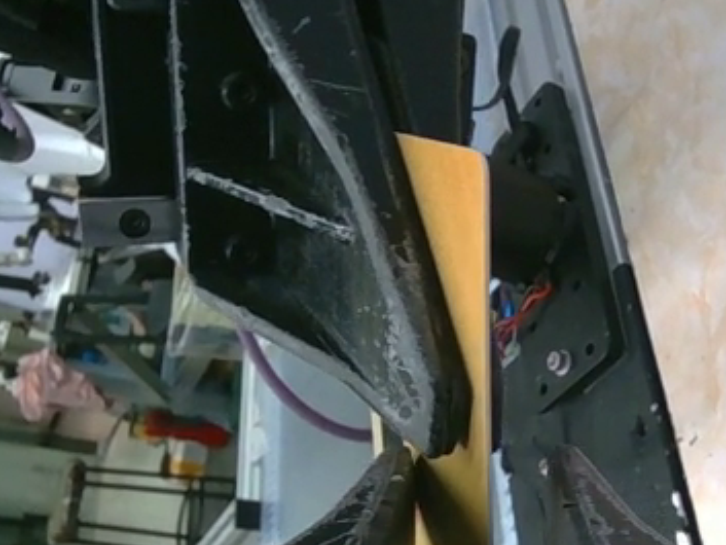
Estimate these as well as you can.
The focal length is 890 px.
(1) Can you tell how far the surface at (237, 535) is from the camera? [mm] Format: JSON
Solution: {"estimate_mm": 830}
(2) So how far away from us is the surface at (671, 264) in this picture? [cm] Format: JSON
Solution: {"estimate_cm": 40.1}
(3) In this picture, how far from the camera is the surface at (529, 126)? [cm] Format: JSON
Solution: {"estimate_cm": 52.9}
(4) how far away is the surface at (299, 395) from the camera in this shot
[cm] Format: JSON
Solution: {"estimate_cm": 81.4}
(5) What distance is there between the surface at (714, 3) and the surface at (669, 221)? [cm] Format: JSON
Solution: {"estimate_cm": 11.0}
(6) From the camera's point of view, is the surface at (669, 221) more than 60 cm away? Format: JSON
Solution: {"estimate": false}
